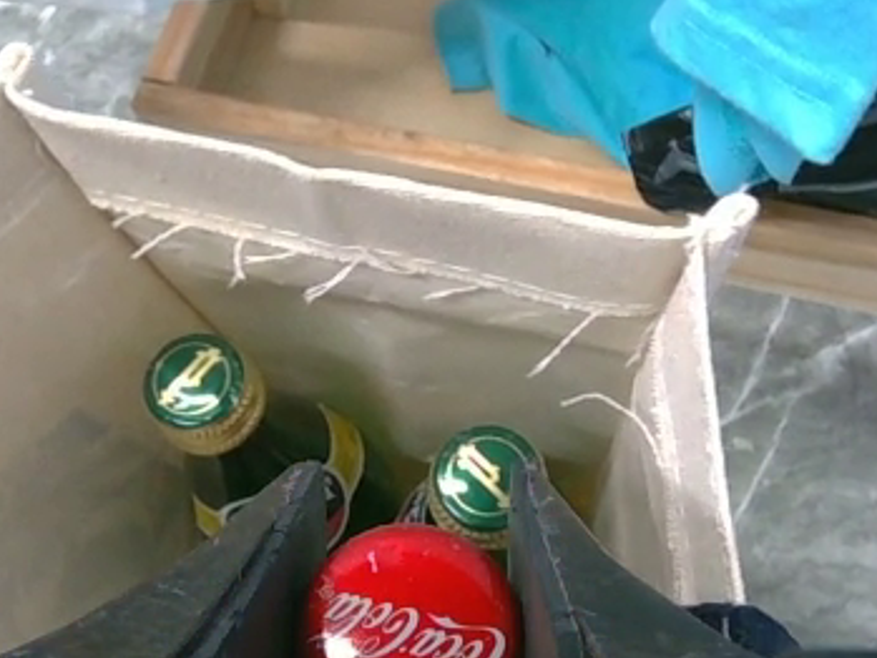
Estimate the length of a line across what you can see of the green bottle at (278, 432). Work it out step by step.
Real span ~ 4.5 cm
Opposite edges: (188, 470), (332, 410)
Apparent span = sqrt((332 - 188)**2 + (470 - 410)**2) = 156 px
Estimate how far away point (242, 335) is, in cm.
25.8
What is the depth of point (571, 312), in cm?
19.0
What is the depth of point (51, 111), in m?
0.19
